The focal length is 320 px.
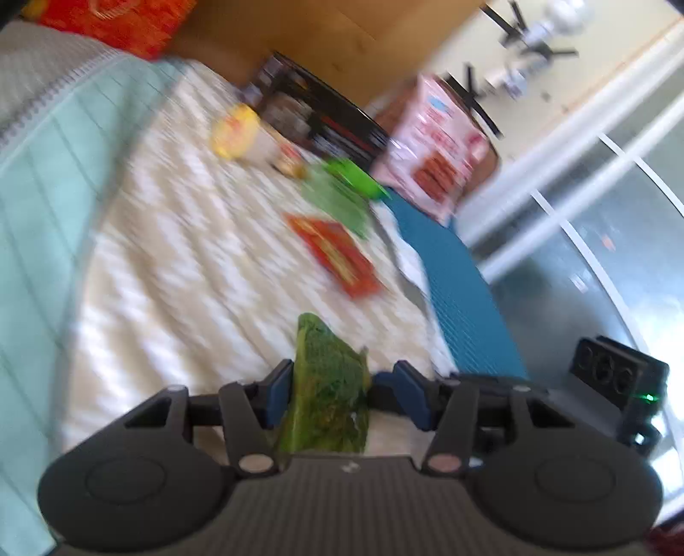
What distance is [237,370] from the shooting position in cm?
13.9

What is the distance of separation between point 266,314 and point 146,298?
7.1 centimetres

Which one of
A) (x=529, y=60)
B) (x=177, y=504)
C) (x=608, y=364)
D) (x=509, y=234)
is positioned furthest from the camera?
(x=509, y=234)

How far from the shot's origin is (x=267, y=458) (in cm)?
6.1

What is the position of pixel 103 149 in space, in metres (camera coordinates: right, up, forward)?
(-0.140, 0.081, 0.126)

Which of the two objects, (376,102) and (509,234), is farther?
(509,234)

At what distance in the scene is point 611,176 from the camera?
0.52m

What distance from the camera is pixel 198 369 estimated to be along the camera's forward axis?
0.12 m

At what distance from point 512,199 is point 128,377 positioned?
866mm

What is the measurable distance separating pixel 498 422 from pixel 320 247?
0.617 ft

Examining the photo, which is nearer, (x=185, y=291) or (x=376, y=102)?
(x=185, y=291)

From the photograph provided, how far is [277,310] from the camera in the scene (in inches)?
7.08

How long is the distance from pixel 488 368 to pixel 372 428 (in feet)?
0.84

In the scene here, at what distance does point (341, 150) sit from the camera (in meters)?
0.41

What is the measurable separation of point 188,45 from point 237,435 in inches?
20.31

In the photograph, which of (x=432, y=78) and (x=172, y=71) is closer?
(x=172, y=71)

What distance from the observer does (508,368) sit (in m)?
0.44

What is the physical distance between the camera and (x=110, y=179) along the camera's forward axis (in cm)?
12.3

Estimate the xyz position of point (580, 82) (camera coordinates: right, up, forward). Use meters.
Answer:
(0.599, 0.547, 0.520)

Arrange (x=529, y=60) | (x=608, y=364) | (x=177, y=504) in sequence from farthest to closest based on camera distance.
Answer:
1. (x=529, y=60)
2. (x=608, y=364)
3. (x=177, y=504)

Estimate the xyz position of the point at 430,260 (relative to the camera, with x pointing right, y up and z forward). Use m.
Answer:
(0.114, 0.046, 0.436)

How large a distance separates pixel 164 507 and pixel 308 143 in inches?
16.12

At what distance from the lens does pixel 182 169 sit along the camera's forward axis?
0.603ft
